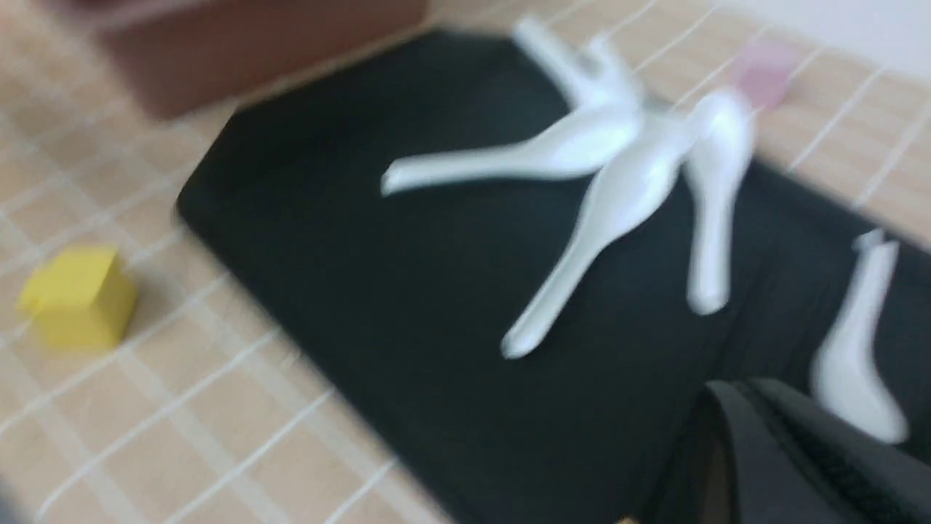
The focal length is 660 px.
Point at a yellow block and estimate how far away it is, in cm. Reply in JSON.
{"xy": [79, 297], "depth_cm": 31.9}
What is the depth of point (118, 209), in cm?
41.4
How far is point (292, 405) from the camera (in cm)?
32.1
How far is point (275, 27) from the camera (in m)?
0.451
